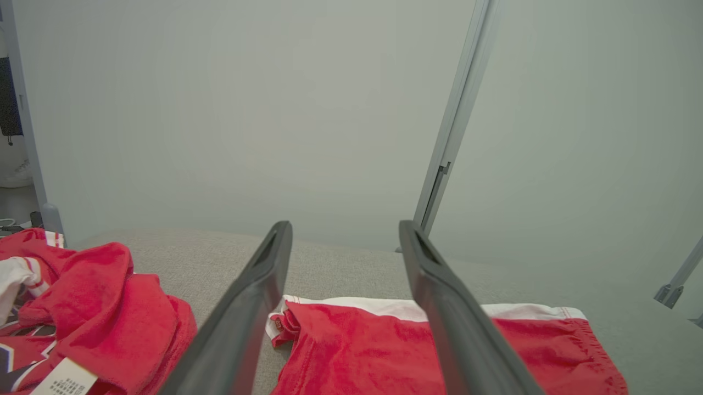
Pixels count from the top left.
is pixel (x=88, y=27) more distant from the lens than pixel (x=570, y=358)
True or false? Answer: true
How far is pixel (x=345, y=165) from where the picture was taken? In cm, please. Answer: approximately 68.9 cm
Estimate, in the real 3D scene, the distance from the jersey at pixel (x=93, y=307) to the shorts at pixel (x=357, y=350). In cm, please. Answer: approximately 21.7 cm
